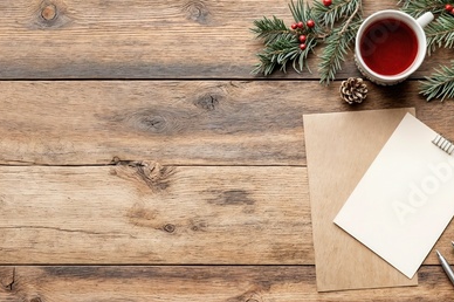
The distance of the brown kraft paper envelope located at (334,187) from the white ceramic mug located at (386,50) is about 0.2 metres.
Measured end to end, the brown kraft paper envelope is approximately 0.2 metres.
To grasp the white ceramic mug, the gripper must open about 0.1 metres.
